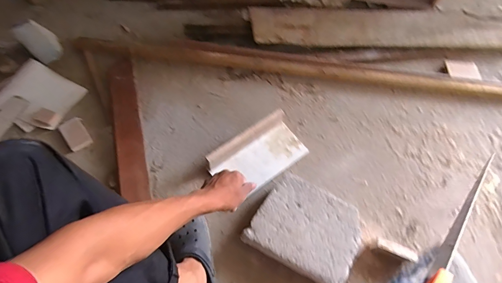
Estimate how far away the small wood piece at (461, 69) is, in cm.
107.5
